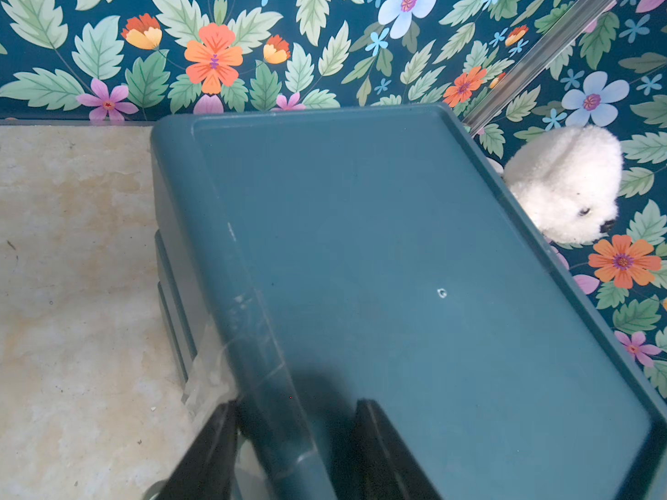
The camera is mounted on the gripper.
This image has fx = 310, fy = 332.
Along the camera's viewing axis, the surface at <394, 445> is 3.0 inches out.
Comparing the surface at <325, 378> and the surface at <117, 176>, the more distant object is the surface at <117, 176>.
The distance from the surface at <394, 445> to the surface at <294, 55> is 17.6 inches.
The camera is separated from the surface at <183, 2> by 11.7 inches.
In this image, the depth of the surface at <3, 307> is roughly 8.6 inches.
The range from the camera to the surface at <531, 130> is 26.3 inches.
